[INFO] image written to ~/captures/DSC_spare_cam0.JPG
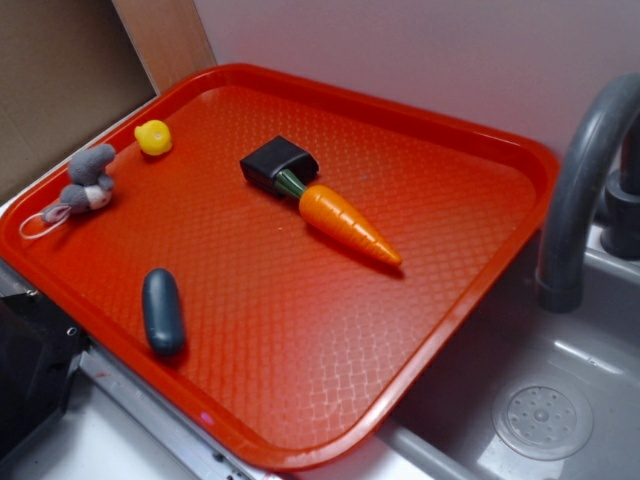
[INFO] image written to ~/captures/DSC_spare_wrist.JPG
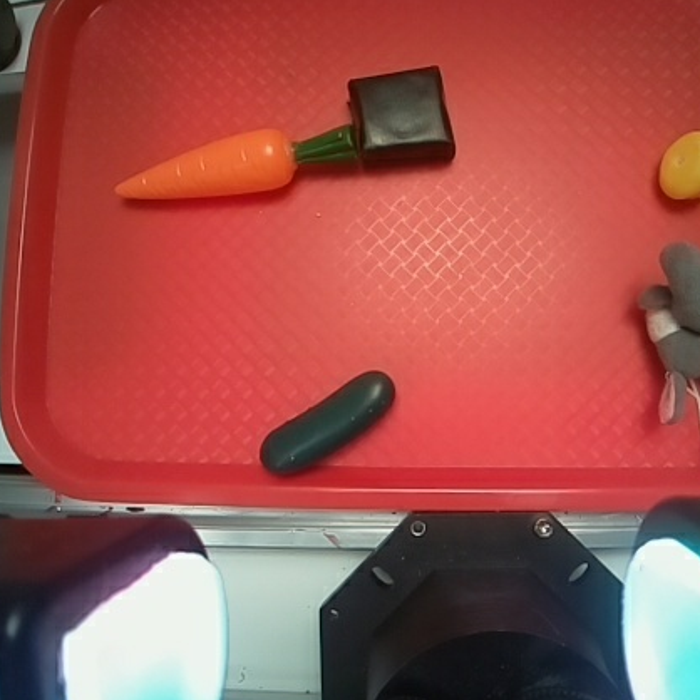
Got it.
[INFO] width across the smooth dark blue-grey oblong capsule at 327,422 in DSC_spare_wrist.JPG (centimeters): 2.4
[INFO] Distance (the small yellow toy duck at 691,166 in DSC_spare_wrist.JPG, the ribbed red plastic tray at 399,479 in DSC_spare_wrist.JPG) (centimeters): 22.0
